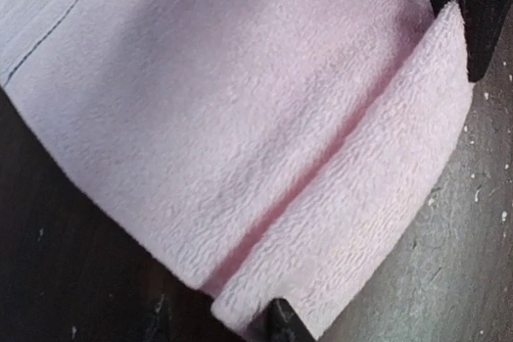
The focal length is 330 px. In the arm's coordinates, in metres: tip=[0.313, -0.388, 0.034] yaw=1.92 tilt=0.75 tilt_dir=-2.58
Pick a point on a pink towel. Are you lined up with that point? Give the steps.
Pink towel: at (250, 95)
Spot straight below the gripper: (217, 315)
Error right in the picture ~ 0.010 m
Error up in the picture ~ 0.075 m
Picture right, in the arm's axes = (cos(yaw), sin(yaw)) = (cos(1.92), sin(1.92)) = (-0.342, 0.940)
Picture up, in the arm's axes = (-sin(yaw), cos(yaw)) = (-0.940, -0.342)
Move = error right * picture right + error up * picture up = 0.010 * (-0.342, 0.940) + 0.075 * (-0.940, -0.342) = (-0.074, -0.016) m
New position = tip + move = (0.313, -0.388) + (-0.074, -0.016) = (0.239, -0.404) m
Distance to move = sqrt((-0.074)**2 + (-0.016)**2) = 0.076 m
Lined up (within 0.02 m)? 0.076 >= 0.02, so no
